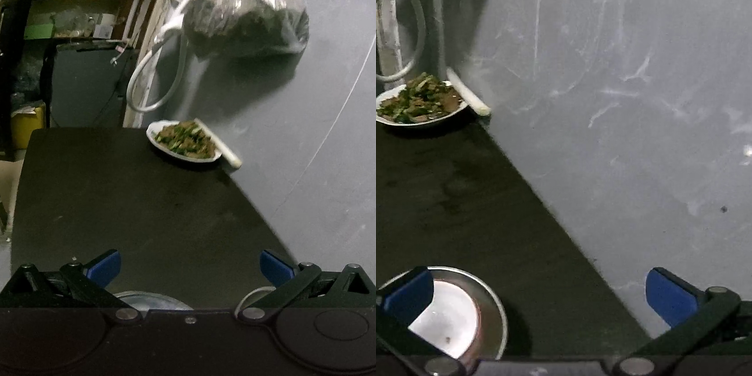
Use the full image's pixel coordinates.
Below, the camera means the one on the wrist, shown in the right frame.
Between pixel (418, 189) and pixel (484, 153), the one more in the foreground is pixel (418, 189).
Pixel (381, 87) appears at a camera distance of 1.152 m.
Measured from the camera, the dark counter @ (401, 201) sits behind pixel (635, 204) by 0.130 m.
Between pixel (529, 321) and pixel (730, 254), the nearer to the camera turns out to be pixel (730, 254).
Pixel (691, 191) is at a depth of 0.234 m.
